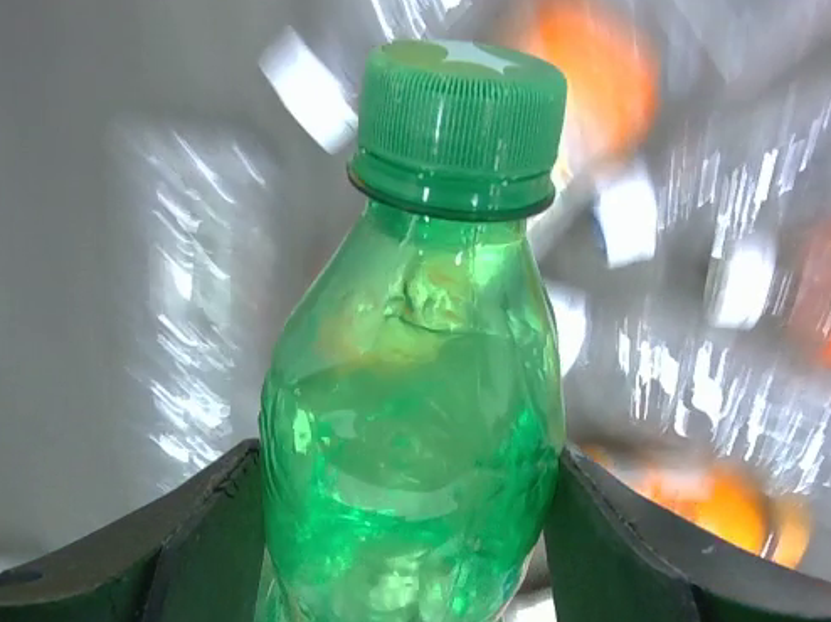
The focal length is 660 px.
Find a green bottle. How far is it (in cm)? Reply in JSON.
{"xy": [412, 405], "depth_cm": 10.2}
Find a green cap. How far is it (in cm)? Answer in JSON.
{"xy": [461, 120], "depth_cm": 8.8}
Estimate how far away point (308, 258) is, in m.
0.331
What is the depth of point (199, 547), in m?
0.097
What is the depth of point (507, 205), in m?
0.095
